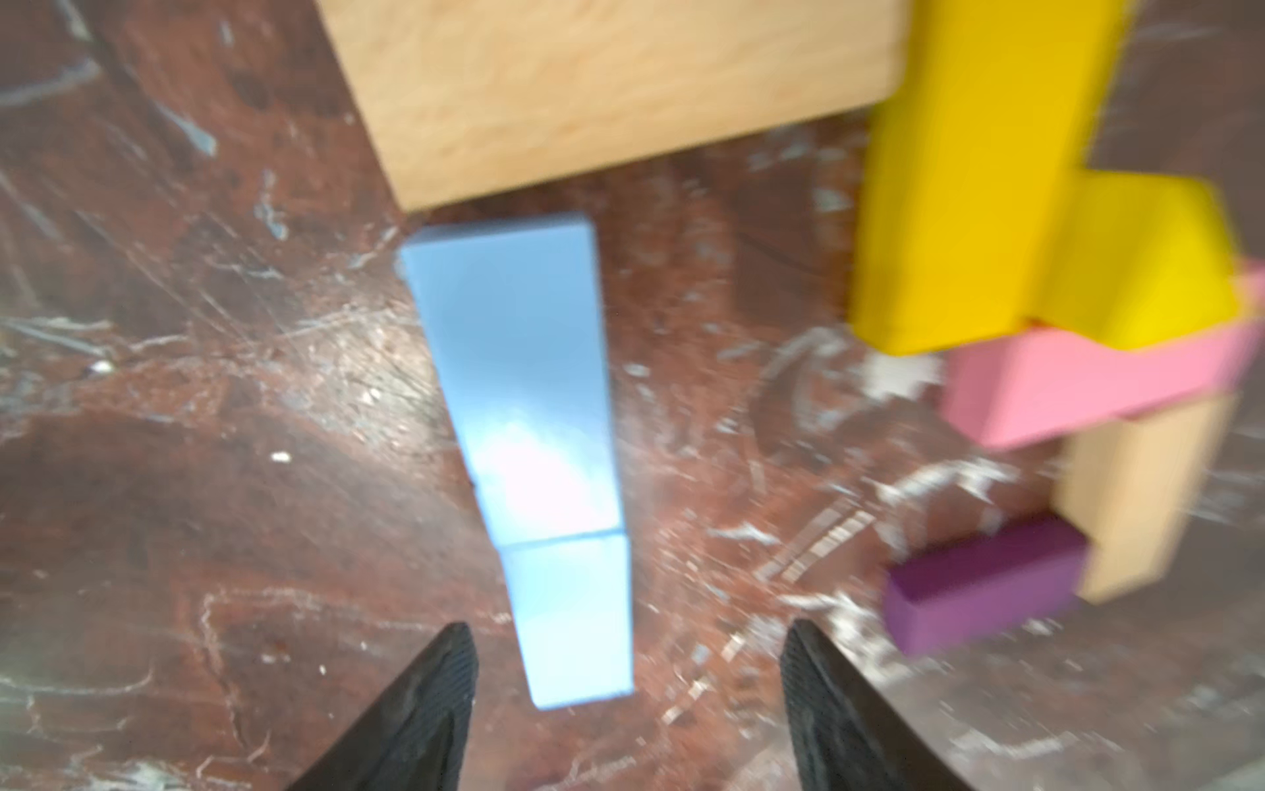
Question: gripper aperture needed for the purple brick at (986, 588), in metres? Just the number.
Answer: 0.032

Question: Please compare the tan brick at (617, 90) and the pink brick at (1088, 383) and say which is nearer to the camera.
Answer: tan brick

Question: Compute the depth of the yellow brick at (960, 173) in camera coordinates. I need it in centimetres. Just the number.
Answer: 7.4

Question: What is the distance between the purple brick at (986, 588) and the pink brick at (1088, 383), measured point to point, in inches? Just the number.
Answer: 2.7

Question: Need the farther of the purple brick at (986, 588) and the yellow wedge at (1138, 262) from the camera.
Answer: purple brick

